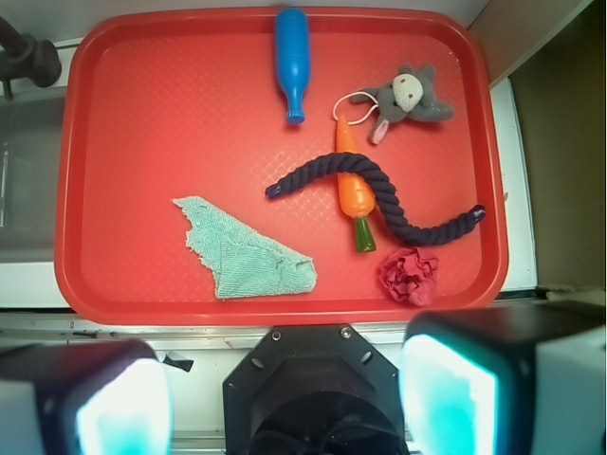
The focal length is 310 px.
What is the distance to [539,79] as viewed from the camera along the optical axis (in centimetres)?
28.6

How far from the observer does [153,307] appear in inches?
10.81

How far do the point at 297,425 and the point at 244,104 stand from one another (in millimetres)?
270

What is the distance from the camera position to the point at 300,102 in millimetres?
282

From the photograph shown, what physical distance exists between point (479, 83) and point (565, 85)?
7.7 centimetres

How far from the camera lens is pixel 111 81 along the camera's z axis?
0.980 feet

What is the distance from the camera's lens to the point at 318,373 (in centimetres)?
21.9

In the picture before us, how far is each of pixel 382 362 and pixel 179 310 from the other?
18.0 centimetres

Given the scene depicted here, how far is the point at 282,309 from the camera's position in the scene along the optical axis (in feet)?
0.887

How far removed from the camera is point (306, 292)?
283mm

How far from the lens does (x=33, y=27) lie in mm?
289

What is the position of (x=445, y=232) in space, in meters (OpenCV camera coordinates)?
(0.143, 0.000, 0.282)

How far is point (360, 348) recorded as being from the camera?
0.263 metres

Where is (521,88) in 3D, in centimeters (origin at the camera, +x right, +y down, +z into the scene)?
(24.8, -15.3, 31.0)

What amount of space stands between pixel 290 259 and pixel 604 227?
0.269 m

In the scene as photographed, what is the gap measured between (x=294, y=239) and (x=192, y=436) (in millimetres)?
203

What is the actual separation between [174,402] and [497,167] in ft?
1.230

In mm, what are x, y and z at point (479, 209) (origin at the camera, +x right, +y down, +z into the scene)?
(177, -22, 283)
